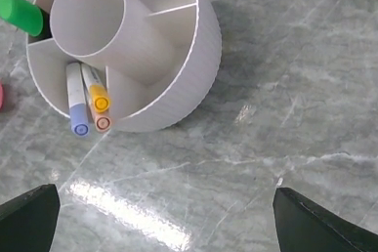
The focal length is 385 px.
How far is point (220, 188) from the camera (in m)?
0.345
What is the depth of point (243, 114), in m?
0.342
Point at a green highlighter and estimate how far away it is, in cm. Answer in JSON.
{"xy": [20, 10], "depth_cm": 27.6}
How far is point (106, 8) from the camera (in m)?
0.284
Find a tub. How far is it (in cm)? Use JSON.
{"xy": [179, 81], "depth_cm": 26.8}
